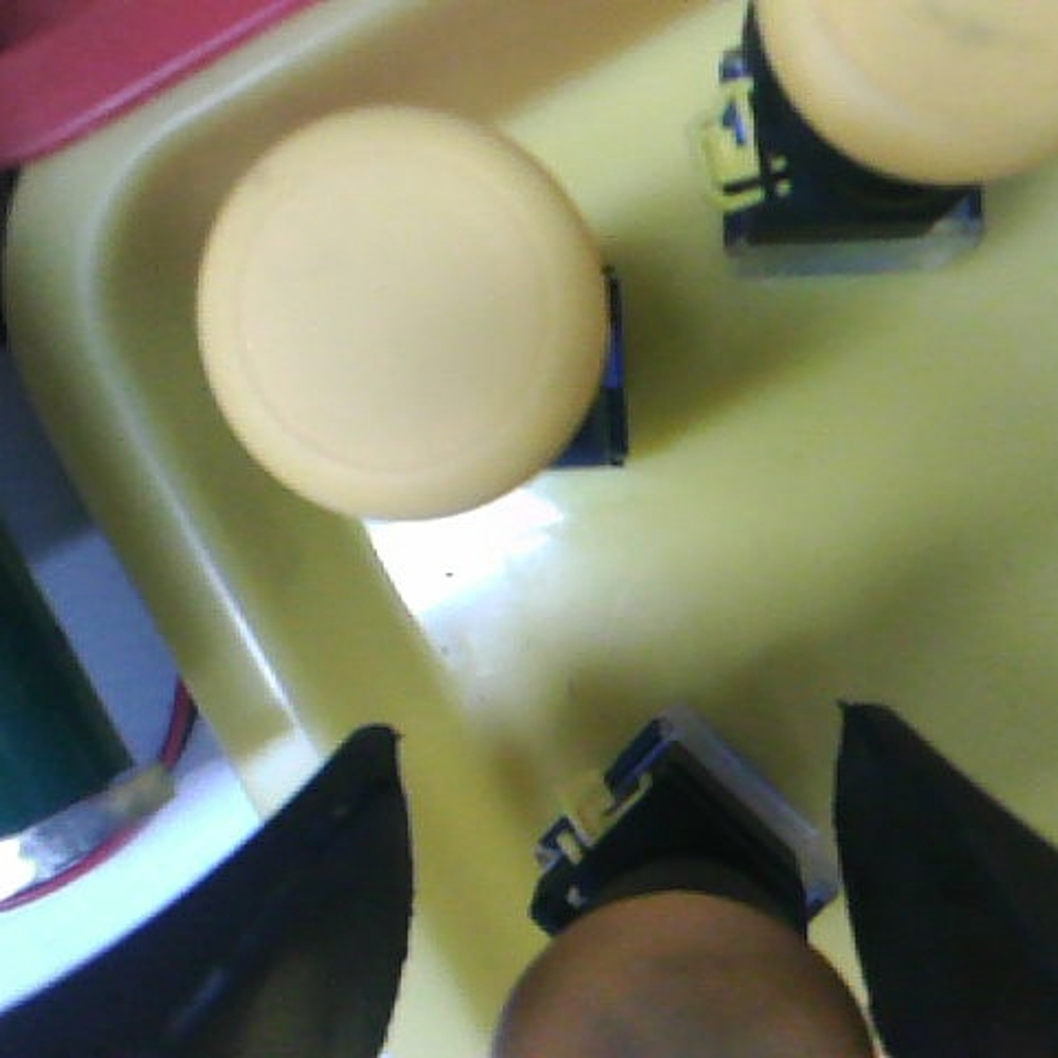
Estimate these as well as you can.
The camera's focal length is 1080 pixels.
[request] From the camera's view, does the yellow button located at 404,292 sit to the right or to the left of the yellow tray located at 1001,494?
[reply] left
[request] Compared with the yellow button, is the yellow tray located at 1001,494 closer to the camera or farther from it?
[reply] farther
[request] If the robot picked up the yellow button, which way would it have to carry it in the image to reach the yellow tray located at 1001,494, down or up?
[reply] down
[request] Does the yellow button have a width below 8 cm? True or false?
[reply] True
